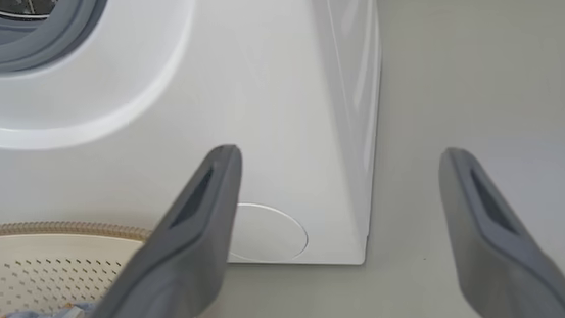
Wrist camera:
[request] The point at column 167, row 112 and the point at column 542, row 305: which of them is farther from the lens?
[reply] the point at column 167, row 112
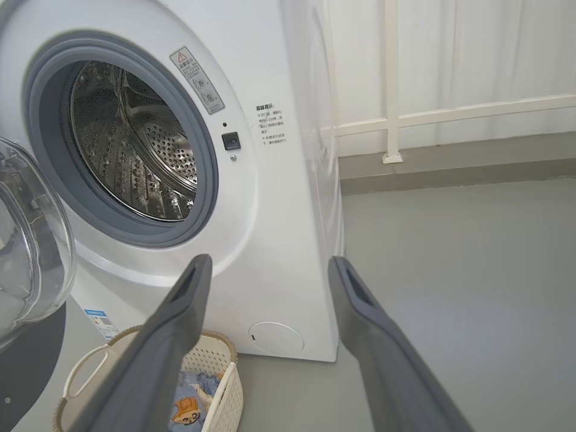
[request] The low grey kerb at pixel column 477, row 161 and the point at column 9, row 51: which of them is farther from the lens?
[reply] the low grey kerb at pixel column 477, row 161
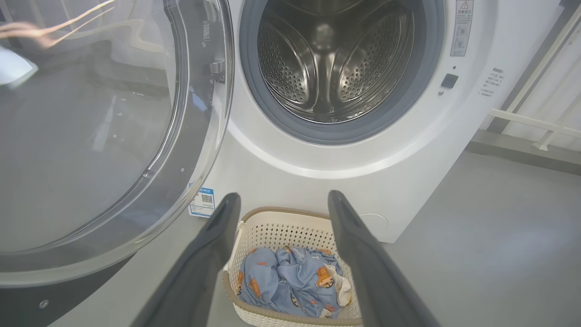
[request] The point at column 415, row 18 and the point at column 501, row 114: which of them is farther from the lens?
[reply] the point at column 501, row 114
